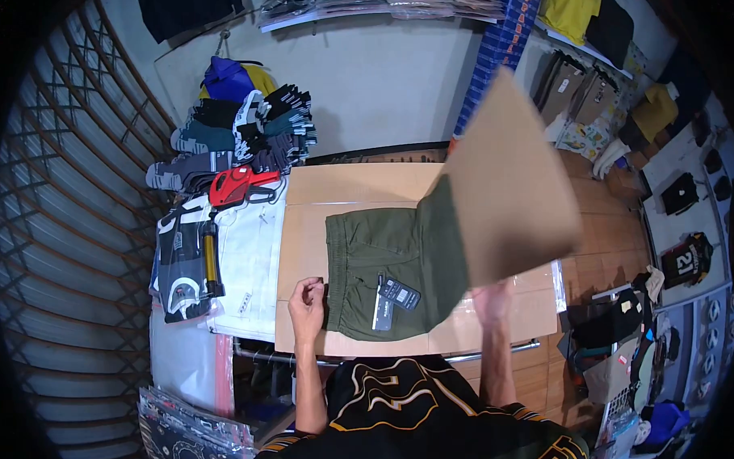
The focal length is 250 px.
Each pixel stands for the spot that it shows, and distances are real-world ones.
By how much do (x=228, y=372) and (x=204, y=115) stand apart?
3.079 feet

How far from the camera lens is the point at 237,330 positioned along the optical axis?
53.8cm

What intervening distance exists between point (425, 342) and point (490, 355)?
0.563ft

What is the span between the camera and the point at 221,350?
22.89 inches

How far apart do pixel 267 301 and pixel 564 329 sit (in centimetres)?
190.1

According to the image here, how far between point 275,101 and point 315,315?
778mm

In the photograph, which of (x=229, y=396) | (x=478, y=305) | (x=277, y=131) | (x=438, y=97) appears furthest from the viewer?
(x=438, y=97)

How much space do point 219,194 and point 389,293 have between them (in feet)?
1.81

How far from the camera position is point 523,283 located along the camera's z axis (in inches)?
21.56

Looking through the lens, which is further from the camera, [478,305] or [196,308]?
[196,308]

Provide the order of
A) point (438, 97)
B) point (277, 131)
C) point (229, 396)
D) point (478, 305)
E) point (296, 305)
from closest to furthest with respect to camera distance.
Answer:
1. point (478, 305)
2. point (296, 305)
3. point (229, 396)
4. point (277, 131)
5. point (438, 97)

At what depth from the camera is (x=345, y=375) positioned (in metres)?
0.49

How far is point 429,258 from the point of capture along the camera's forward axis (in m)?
0.50

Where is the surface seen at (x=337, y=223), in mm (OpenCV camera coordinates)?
(-70, -13, 592)

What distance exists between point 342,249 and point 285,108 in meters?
0.58

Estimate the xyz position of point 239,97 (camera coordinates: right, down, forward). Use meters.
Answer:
(-0.622, -0.646, 0.968)

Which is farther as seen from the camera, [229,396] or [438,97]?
[438,97]

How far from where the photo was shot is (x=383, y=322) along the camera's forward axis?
20.47 inches

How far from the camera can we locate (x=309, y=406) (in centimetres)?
38.9

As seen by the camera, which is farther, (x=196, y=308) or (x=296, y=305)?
(x=196, y=308)

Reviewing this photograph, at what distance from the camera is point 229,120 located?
0.77 meters

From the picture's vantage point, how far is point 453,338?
0.51m

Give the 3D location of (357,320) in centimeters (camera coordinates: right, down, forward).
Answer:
(-2.2, 20.0, 52.3)
